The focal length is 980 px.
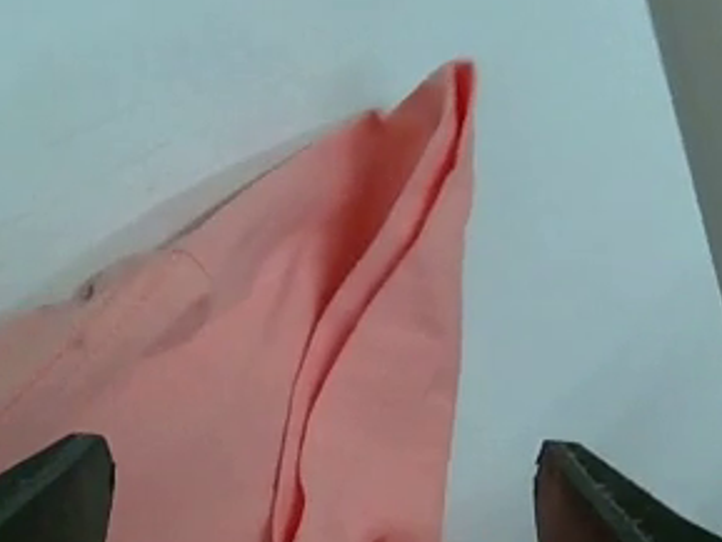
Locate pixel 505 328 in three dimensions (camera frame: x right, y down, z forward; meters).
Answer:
(0.059, 0.024, 0.402)

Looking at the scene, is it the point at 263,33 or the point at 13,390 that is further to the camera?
the point at 263,33

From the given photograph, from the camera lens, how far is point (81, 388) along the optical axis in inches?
10.75

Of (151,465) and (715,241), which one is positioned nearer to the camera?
(151,465)

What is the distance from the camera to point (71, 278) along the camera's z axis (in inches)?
10.72

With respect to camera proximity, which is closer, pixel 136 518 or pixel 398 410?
pixel 136 518

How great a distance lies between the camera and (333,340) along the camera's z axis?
0.336 m

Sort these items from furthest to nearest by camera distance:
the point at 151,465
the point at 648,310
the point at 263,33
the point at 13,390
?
the point at 648,310 > the point at 263,33 > the point at 151,465 > the point at 13,390

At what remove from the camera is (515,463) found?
40.6 cm

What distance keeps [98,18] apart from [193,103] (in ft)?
0.121

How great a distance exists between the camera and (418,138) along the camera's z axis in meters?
0.332

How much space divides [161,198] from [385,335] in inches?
4.03

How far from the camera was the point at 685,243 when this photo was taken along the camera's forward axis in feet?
1.647

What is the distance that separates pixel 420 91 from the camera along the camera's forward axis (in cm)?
34.3

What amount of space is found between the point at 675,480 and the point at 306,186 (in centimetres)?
28.1

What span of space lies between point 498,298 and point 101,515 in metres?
0.271

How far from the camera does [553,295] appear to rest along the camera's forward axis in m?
0.425

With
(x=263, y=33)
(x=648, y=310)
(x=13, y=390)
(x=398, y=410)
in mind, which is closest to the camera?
(x=13, y=390)

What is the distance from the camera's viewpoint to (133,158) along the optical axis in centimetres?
28.7

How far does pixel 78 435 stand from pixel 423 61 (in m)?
0.257

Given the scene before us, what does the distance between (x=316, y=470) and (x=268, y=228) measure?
0.275 feet

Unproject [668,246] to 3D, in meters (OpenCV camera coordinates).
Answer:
(0.153, -0.012, 0.490)

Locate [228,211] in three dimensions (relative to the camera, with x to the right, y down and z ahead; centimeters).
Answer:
(-4.1, -1.8, 30.8)
